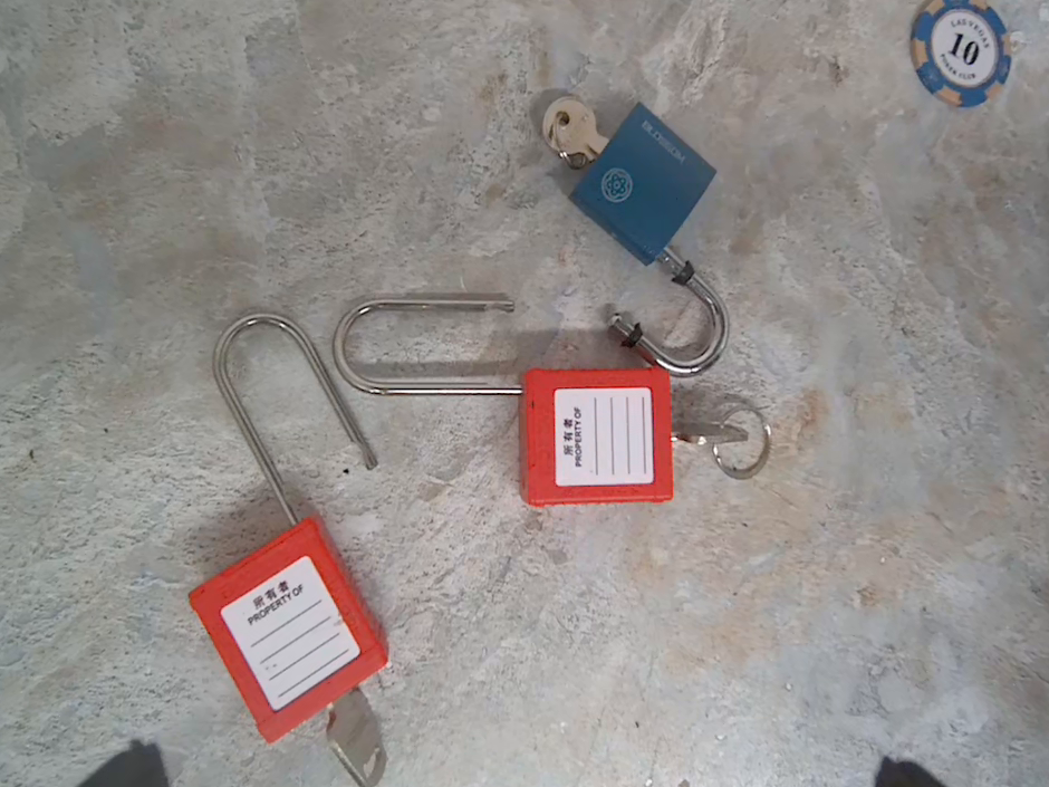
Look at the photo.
Q1. Slicing the image top to bottom at a point between the poker chip at (963, 51) and the level red padlock at (595, 437), would the level red padlock at (595, 437) be in the left or right half?
A1. left

Q2. If a tape measure were stretched from the ringed key at (729, 437) to the poker chip at (963, 51), which way would it unroll in the image, right or left?
A2. right

Q3. If the tilted red padlock at (288, 632) were slid straight toward the ringed key at (729, 437), would it move left or right across the image?
A3. right

Q4. If a pointer landed on the tilted red padlock at (288, 632) when it was meant for the blue padlock at (640, 180), which direction would correct it, right or left?
A4. right

